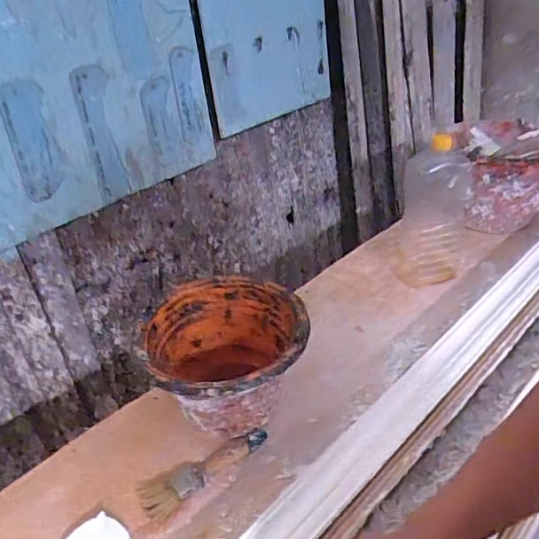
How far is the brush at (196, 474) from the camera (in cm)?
75.6
